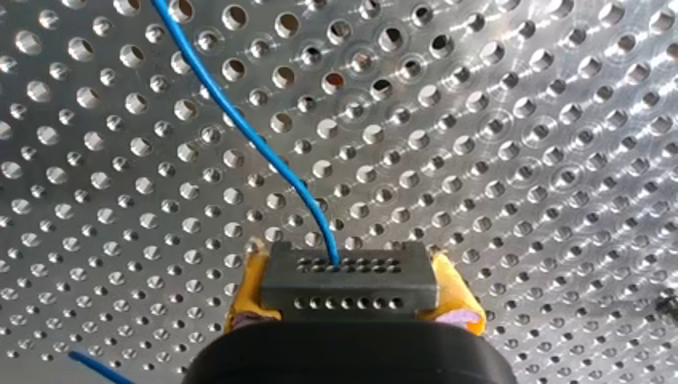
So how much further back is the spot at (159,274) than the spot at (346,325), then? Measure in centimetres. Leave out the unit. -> 17.0
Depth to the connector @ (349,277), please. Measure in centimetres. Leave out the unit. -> 11.2
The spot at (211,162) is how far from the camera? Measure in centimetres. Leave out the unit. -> 21.6
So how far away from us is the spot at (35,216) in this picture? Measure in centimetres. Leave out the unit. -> 23.4
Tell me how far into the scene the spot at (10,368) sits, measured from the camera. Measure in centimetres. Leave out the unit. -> 29.7
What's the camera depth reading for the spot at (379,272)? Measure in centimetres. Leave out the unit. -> 11.5
